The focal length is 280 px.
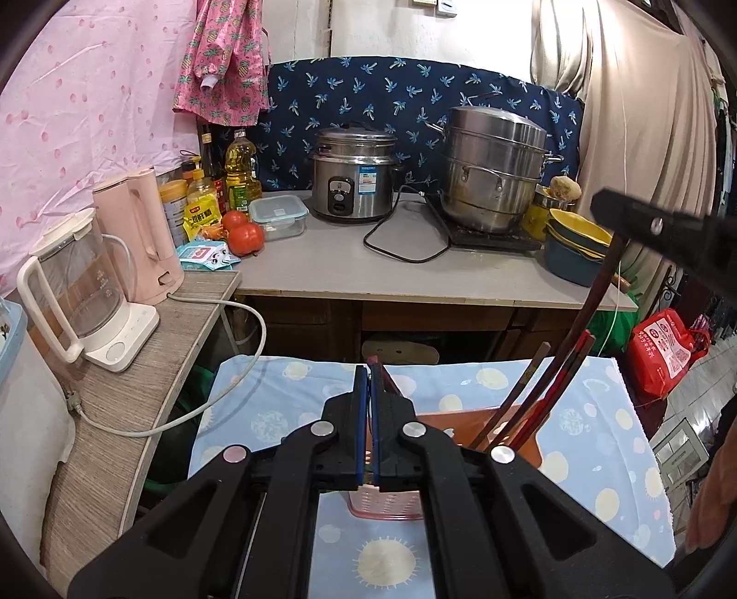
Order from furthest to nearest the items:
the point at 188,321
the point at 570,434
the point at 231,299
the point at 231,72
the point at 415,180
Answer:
the point at 415,180 → the point at 231,72 → the point at 231,299 → the point at 188,321 → the point at 570,434

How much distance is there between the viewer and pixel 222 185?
2.457 ft

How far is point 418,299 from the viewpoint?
538 millimetres

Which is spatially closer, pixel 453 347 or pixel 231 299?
pixel 231 299

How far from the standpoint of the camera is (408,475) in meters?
0.062

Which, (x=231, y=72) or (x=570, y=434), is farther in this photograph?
(x=231, y=72)

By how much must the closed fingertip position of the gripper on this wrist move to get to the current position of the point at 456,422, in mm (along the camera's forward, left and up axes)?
(94, -77, -73)

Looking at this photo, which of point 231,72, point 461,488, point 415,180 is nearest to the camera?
point 461,488

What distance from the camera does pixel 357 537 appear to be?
0.228 metres

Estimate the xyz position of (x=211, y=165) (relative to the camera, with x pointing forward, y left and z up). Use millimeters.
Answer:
(700, 482, 408)

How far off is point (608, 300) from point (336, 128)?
2.932 ft

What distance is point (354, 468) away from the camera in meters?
0.065

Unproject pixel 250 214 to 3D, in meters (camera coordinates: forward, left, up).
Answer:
(0.676, 0.311, 0.223)

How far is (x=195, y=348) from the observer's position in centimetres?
36.1

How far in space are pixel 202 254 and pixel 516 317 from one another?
0.833 m

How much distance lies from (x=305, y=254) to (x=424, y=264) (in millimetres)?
271

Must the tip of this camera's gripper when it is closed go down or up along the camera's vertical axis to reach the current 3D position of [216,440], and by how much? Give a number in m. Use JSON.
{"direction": "down", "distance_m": 0.154}

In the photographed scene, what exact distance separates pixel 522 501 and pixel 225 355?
2.218 feet

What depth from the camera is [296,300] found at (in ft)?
2.221

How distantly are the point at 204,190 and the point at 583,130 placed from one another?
124.1 centimetres

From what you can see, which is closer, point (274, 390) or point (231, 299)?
point (274, 390)

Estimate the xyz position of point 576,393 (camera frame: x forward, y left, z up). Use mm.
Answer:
(374, -358, -164)

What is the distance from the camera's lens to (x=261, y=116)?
32.12 inches

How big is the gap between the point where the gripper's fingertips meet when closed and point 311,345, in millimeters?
675

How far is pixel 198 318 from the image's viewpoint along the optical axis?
1.333ft

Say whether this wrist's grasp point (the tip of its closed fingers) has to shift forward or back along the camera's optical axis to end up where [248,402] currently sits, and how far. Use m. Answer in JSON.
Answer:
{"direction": "forward", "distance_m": 0.231}

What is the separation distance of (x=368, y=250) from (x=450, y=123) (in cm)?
40.1
